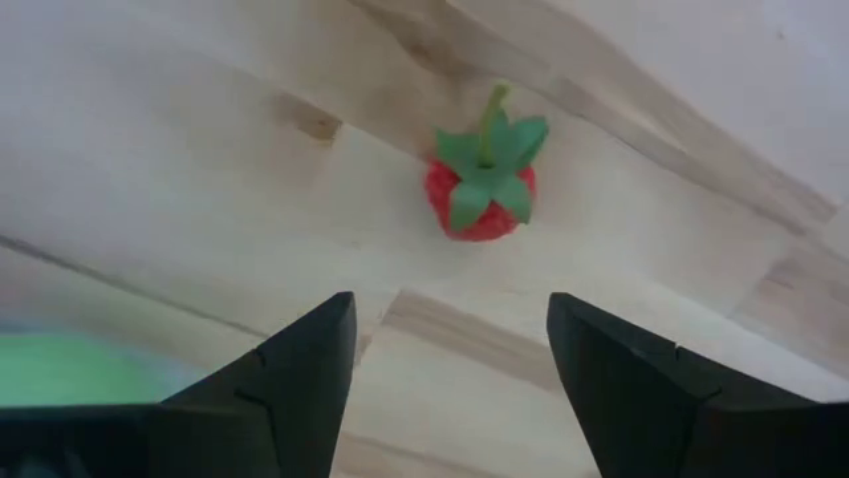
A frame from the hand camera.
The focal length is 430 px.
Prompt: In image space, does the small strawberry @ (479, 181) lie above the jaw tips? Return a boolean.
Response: True

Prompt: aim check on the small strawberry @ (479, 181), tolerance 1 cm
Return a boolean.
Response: False

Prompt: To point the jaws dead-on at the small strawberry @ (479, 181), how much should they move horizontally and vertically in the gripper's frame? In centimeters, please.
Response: Right by 0.5 cm / up by 2.9 cm

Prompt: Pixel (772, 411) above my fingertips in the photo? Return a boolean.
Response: False

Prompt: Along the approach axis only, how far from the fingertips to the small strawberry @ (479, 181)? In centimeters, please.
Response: Approx. 1.9 cm

